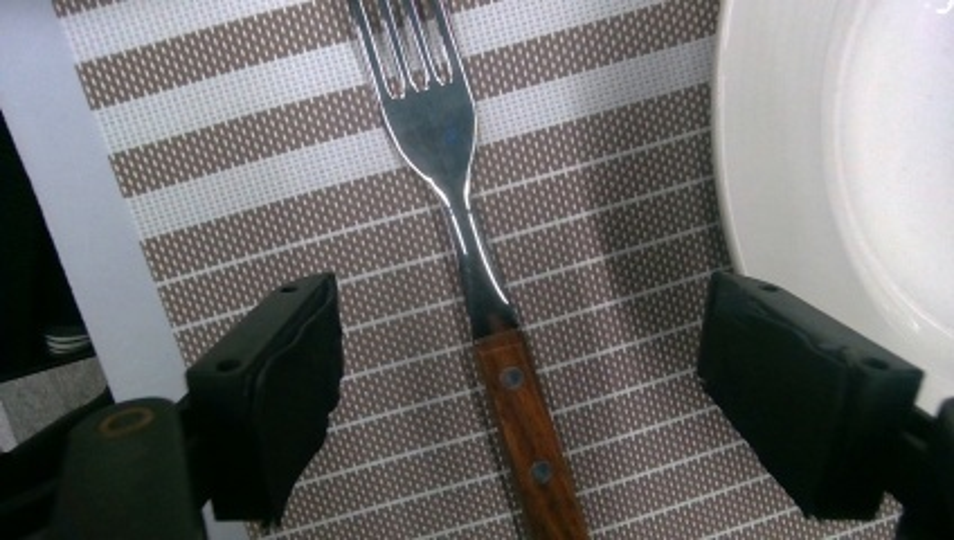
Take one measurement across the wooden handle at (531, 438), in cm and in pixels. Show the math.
Real span ≈ 1.4 cm
Edges: (505, 446), (554, 431)
Span in the image = √((554 − 505)² + (446 − 431)²) = 51 px
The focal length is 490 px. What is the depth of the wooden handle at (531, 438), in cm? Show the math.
Depth = focal length × real span ÷ span in the image = 490 × 1.4 ÷ 51 = 13.5 cm
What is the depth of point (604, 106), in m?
0.13
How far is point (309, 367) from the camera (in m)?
0.08
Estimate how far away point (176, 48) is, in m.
0.12
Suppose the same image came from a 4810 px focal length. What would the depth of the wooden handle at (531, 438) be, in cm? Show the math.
Depth = focal length × real span ÷ span in the image = 4810 × 1.4 ÷ 51 = 132.0 cm
